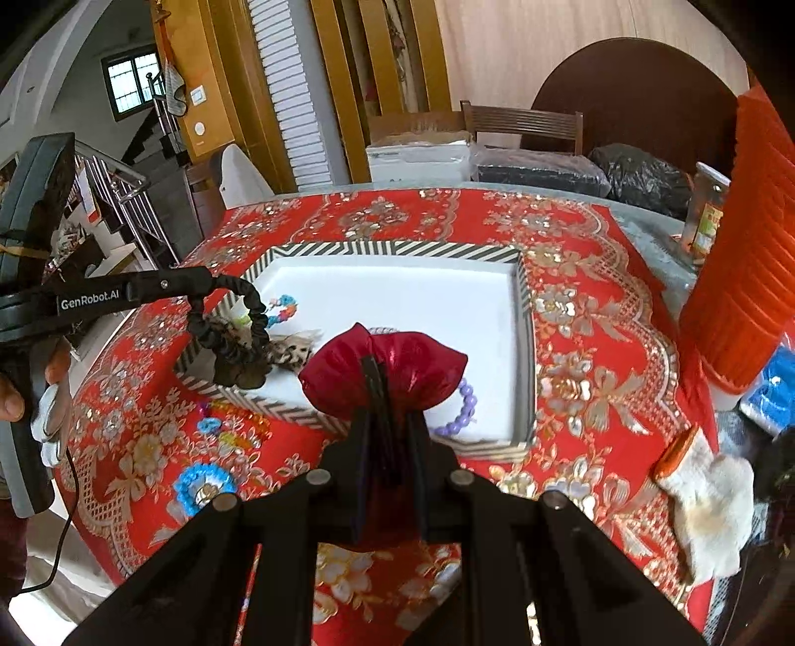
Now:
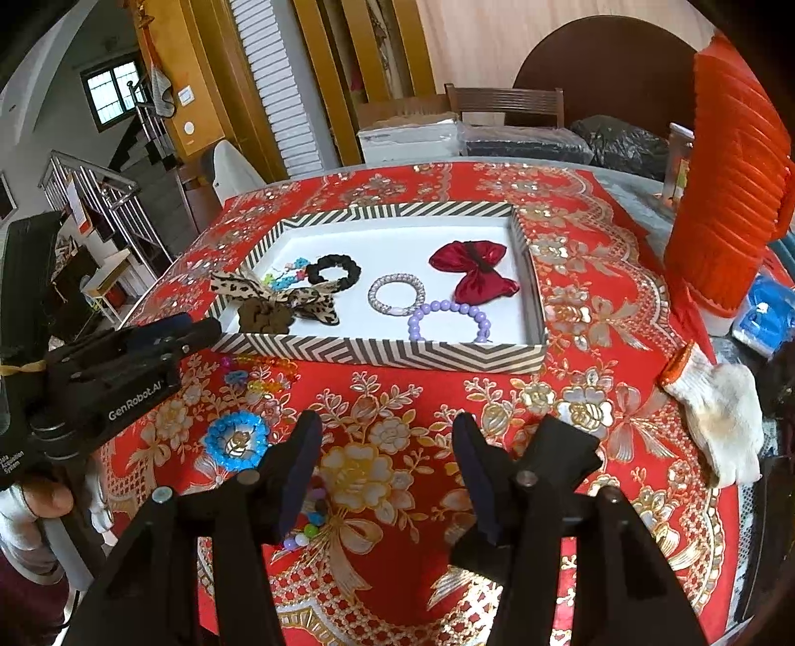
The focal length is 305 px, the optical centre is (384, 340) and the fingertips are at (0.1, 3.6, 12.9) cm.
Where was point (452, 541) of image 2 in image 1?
[406, 627]
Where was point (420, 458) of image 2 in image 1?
[381, 543]
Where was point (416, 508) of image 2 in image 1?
[372, 591]
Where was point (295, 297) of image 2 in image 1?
[271, 349]
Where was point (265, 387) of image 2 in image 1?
[236, 442]
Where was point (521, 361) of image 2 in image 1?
[503, 454]
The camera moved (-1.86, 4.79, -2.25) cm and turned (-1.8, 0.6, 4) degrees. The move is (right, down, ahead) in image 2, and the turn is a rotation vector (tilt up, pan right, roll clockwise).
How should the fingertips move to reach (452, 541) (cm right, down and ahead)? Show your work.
Match in image 1: (406, 627)
Lens distortion: too large to triangulate
Depth ≈ 15.2 cm
Right of the camera ≈ 4.1 cm
Down from the camera ≈ 12.2 cm
Offset = (right, down, depth) - fingertips = (4.1, 12.2, 15.2) - (0.1, 3.6, 12.9) = (4.0, 8.6, 2.3) cm
Between the fingers? no
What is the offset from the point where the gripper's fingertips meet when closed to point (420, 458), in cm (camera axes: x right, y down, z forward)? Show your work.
Match in image 1: (381, 543)
Lens distortion: too large to triangulate
Depth ≈ 19.4 cm
Right of the camera ≈ 2.5 cm
Down from the camera ≈ 8.0 cm
Offset = (right, down, depth) - fingertips = (2.5, 8.0, 19.4) - (0.1, 3.6, 12.9) = (2.4, 4.4, 6.5) cm
Between the fingers? no
